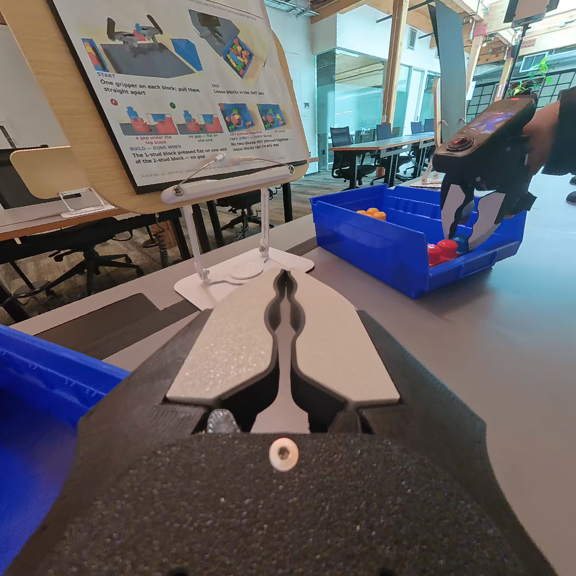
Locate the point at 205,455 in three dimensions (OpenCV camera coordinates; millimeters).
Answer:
(-17, 34, 49)

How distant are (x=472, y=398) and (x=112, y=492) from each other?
0.27 meters

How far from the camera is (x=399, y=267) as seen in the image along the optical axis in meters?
0.35

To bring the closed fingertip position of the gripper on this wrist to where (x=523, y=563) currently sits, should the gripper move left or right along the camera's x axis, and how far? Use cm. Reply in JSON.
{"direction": "right", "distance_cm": 4.0}

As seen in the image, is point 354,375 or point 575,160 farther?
point 575,160

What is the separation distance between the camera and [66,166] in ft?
3.91

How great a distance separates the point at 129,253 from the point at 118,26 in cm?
275.6

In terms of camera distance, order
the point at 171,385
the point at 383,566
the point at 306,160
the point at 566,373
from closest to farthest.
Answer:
the point at 383,566, the point at 171,385, the point at 566,373, the point at 306,160

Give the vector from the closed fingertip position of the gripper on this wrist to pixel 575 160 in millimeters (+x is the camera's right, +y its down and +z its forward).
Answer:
(341, -141, 142)

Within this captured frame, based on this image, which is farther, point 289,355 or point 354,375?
point 289,355

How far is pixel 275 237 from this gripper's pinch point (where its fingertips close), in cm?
49.1

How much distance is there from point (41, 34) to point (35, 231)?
4.141 ft

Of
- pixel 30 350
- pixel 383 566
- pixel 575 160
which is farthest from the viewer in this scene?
pixel 575 160

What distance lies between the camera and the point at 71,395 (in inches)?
7.41

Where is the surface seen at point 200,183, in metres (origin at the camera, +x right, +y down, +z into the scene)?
(-0.109, -0.131, 0.303)

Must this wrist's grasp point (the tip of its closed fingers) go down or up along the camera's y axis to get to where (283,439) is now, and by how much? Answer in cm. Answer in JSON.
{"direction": "down", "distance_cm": 4.1}

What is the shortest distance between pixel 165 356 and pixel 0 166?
253.4 centimetres

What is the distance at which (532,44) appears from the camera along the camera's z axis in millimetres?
4998

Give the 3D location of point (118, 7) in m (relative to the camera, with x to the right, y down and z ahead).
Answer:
(-0.182, -0.301, 0.259)

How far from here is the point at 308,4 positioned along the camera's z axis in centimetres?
479.5

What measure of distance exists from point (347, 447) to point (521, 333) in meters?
0.35

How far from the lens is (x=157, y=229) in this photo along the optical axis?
8.129 ft

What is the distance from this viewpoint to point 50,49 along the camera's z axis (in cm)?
22.9

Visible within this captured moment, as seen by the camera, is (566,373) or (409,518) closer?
(409,518)

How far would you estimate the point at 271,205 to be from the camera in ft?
13.07

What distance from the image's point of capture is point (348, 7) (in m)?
4.54

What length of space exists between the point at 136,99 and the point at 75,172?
1.38 meters
